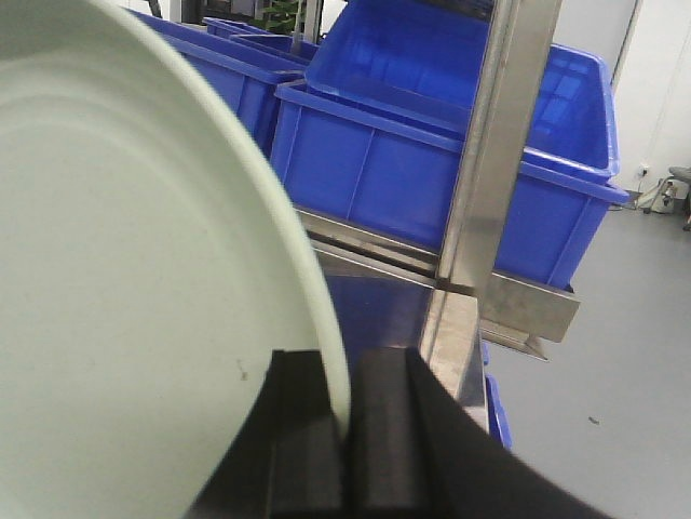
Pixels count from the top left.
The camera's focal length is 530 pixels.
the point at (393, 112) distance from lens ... 67.5 cm.
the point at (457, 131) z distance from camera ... 66.0 cm.
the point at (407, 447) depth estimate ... 8.4 cm.
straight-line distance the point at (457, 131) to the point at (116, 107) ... 56.9 cm.
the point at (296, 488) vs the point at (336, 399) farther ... The point at (336, 399).
